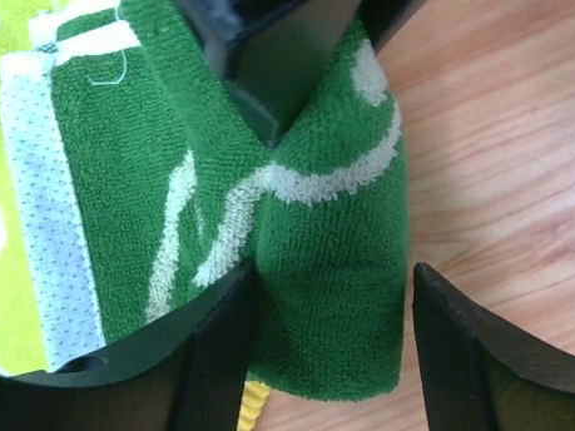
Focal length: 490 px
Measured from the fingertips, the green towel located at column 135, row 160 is seventy-four millimetres away.
